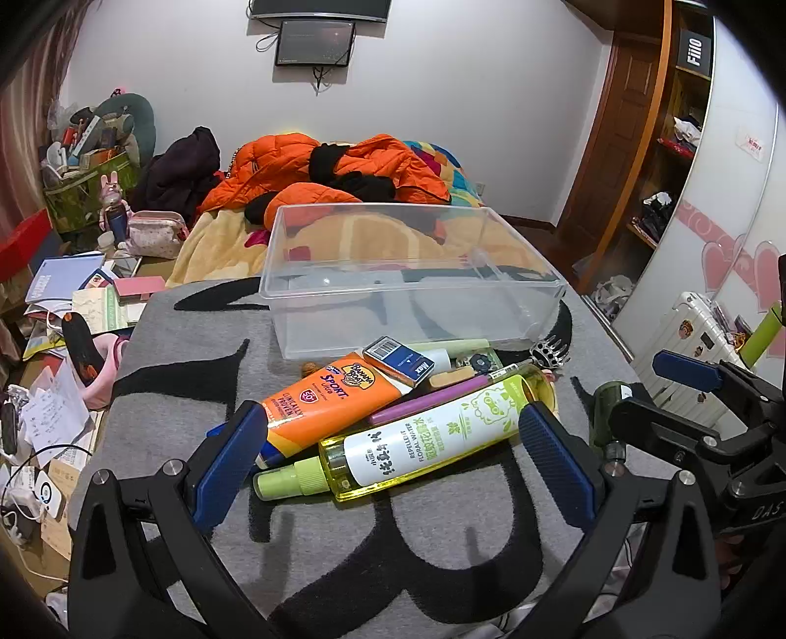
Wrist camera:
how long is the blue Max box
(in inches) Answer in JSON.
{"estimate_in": 2.0}

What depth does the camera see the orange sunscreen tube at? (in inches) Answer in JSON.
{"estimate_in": 7.2}

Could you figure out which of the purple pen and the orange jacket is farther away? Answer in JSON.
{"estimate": "orange jacket"}

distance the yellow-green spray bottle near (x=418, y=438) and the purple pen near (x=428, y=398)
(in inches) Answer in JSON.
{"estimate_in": 1.4}

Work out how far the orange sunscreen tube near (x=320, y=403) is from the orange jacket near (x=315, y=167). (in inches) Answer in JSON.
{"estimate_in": 27.0}

